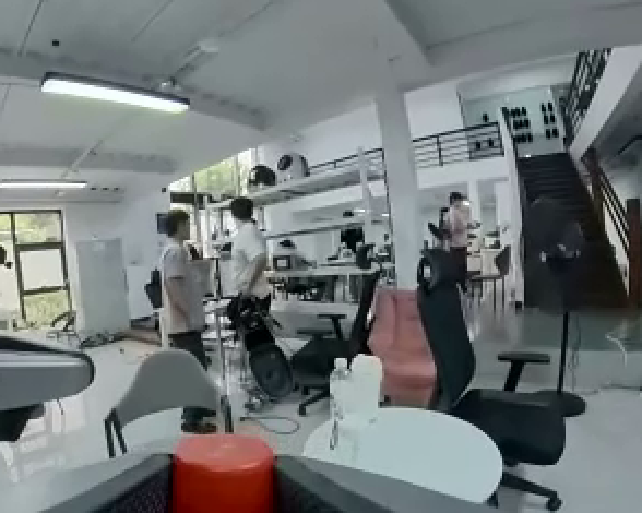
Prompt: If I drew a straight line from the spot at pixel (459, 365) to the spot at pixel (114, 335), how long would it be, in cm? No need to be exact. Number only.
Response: 598

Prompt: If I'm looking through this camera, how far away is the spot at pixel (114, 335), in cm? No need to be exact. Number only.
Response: 530

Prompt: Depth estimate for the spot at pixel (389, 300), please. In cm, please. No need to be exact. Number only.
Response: 264

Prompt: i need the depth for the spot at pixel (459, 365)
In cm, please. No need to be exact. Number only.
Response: 146

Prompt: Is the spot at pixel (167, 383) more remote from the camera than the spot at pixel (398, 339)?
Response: No

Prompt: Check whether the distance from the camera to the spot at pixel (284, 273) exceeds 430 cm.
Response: No

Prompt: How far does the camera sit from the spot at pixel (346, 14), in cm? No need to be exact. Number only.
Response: 229

